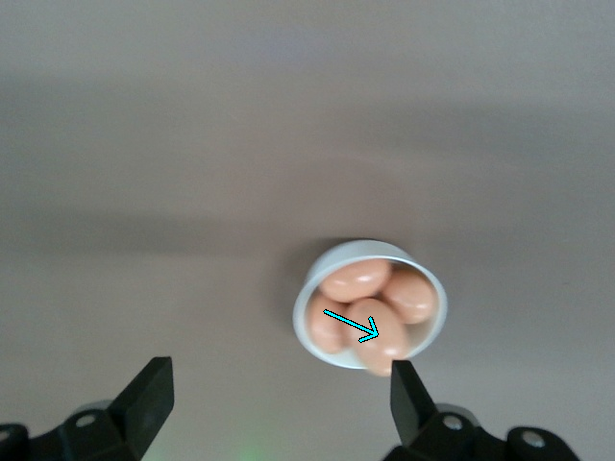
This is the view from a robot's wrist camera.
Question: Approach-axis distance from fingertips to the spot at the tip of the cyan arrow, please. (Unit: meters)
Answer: 0.108

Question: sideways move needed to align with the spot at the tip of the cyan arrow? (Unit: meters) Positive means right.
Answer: 0.061

